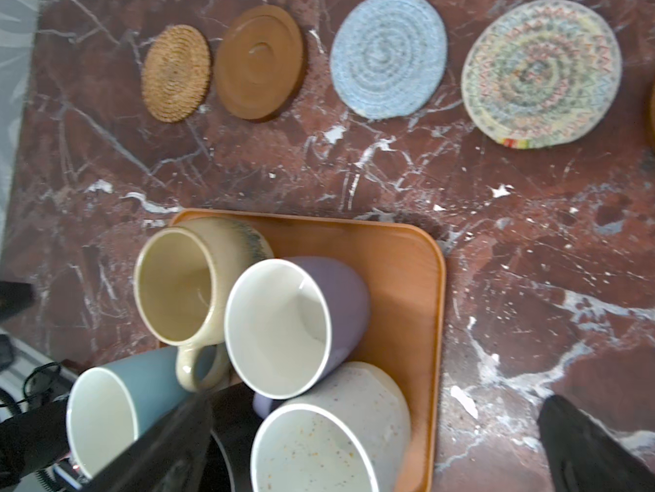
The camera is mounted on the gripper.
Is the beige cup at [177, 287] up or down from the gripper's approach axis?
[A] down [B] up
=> [A]
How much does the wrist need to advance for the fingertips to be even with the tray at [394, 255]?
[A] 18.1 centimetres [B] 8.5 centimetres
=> [A]
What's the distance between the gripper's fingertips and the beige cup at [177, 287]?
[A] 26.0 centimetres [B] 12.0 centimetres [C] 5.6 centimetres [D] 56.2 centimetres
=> [A]
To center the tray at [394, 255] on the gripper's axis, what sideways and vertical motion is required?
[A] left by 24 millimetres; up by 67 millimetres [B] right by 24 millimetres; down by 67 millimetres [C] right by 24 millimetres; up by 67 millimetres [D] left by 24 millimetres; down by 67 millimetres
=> [B]
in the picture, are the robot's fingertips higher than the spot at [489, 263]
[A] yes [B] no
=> [B]
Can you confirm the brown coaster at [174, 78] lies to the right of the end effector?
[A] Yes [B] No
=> [B]
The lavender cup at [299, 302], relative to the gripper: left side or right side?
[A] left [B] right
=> [A]
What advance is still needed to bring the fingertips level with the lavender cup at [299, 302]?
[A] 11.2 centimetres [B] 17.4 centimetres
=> [B]
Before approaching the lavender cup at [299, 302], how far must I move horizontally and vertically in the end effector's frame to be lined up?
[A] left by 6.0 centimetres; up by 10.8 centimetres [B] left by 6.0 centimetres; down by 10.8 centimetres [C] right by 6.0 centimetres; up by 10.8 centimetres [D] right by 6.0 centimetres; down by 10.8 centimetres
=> [B]
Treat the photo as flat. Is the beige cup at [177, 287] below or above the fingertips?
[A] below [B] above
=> [B]
